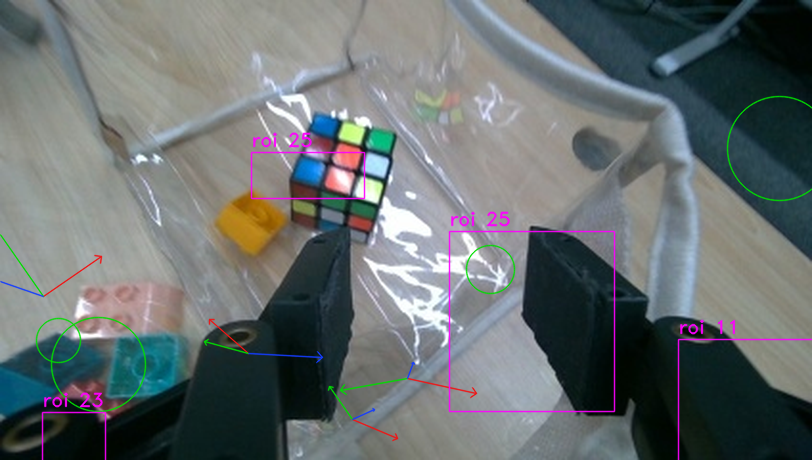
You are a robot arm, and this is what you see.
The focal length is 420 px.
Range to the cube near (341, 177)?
roughly 24.8cm
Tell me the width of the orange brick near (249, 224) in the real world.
roughly 3.5cm
